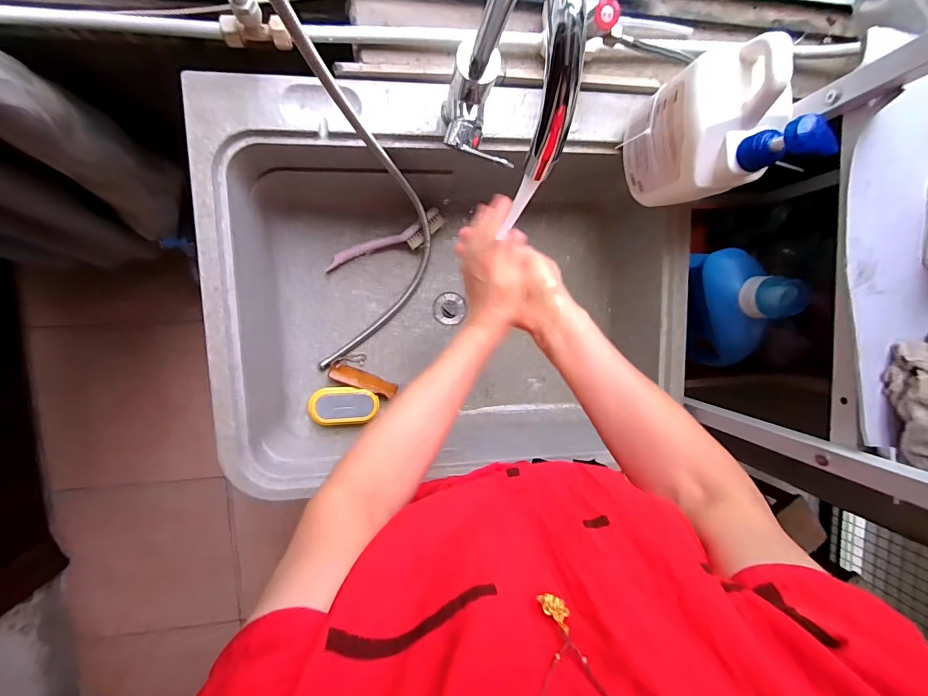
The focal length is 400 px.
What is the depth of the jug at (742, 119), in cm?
46.9
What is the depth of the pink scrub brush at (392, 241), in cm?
71.9
